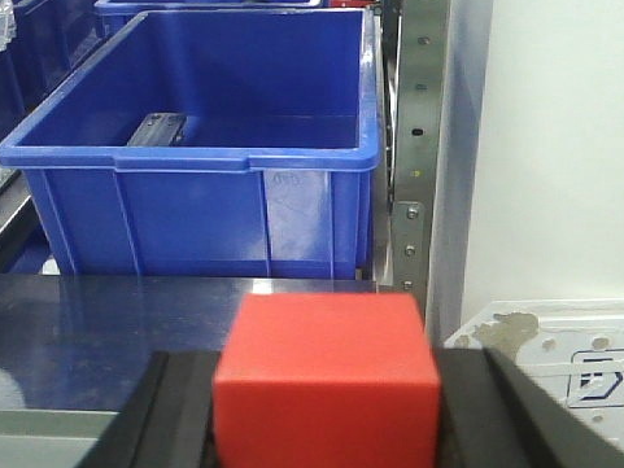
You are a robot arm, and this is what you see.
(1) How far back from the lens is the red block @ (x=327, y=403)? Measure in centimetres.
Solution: It's about 8.7 centimetres away.
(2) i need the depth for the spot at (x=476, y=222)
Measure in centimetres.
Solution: Roughly 84.0 centimetres from the viewpoint.
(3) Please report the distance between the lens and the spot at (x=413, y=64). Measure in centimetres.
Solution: About 67.4 centimetres from the camera.
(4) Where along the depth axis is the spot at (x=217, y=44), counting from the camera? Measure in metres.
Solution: Depth: 0.979 metres.
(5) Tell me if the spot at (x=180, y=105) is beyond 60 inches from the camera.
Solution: no
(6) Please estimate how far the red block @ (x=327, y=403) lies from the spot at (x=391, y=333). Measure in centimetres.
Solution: That's roughly 1.7 centimetres.
